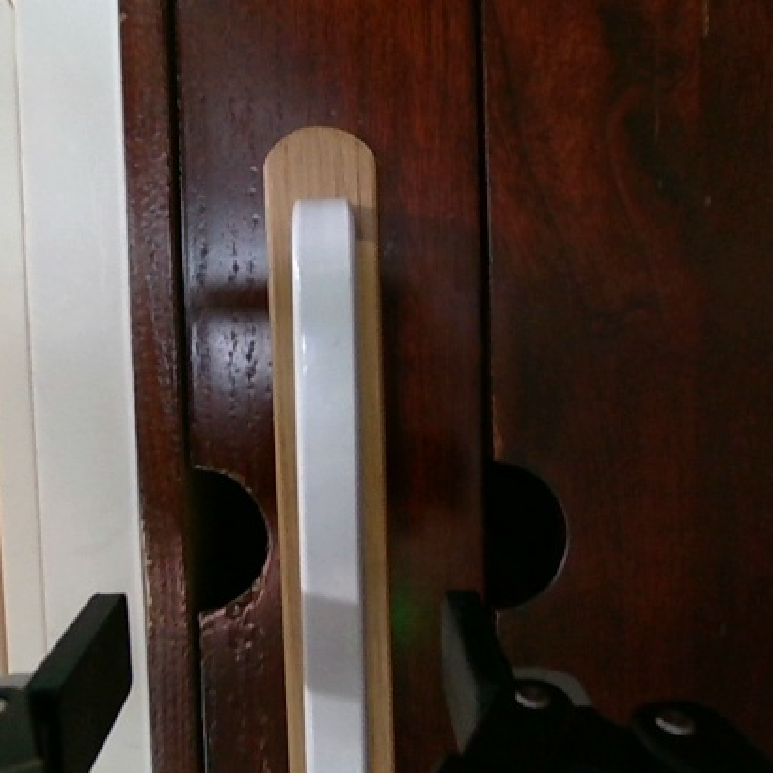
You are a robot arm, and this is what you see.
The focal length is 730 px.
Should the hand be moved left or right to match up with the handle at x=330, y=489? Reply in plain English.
The side of the gripper that the handle at x=330, y=489 is on is the right.

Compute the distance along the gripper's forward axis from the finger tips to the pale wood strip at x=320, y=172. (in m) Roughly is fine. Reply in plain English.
The approach depth from the fingertips to the pale wood strip at x=320, y=172 is about 0.04 metres.

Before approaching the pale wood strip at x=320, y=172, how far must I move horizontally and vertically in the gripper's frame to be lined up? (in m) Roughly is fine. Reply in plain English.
In the gripper's frame, pointing the fingers straight at the pale wood strip at x=320, y=172 calls for a shift of 0.01 metres to the right and 0.09 metres up.

